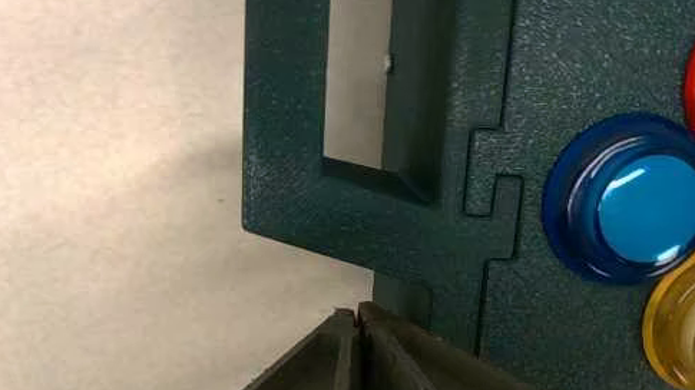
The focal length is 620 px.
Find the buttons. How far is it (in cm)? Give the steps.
Position in the image: (649, 205)
Edge pixels: (574, 137), (680, 260)
Size in pixels = sqrt((680 - 574)^2 + (260 - 137)^2) = 162 px
Actual size: about 3.0 cm
Depth = focal length * actual size / size in pixels = 620 * 3.0 / 162 = 11.5 cm
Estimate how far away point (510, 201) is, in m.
0.117
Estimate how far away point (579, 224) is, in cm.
11.3
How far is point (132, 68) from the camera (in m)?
0.192
